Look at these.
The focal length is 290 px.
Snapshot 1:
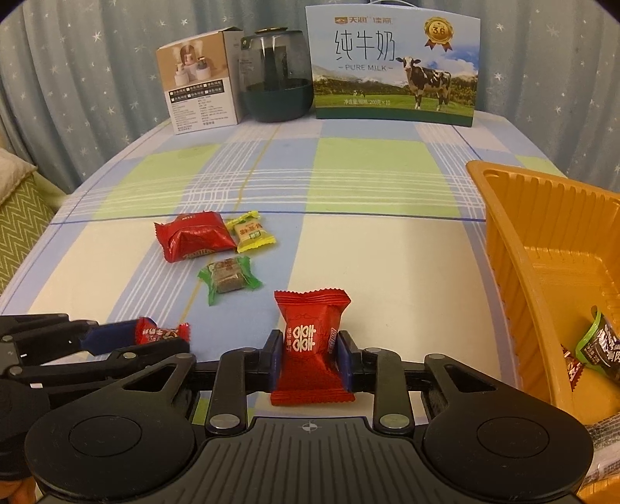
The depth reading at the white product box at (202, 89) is 0.415 m.
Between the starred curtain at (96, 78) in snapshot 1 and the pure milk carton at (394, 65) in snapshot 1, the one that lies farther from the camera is the starred curtain.
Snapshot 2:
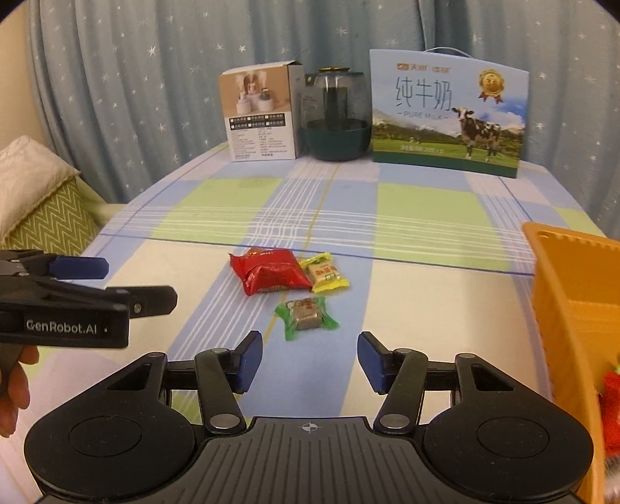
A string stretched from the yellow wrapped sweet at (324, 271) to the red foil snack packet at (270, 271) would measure 0.048 m.
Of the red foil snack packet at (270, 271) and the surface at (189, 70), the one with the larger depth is the surface at (189, 70).
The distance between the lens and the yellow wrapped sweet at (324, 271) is 0.257 m.
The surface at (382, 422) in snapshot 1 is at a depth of 0.056 m.
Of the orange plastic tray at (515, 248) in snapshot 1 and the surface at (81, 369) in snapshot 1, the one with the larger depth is the orange plastic tray at (515, 248) in snapshot 1.
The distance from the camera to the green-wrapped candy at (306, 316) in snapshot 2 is 0.218 m.
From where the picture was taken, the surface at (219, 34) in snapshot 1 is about 0.342 m away.
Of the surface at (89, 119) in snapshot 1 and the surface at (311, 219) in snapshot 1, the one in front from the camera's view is the surface at (311, 219) in snapshot 1.
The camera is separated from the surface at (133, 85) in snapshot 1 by 0.600 m.
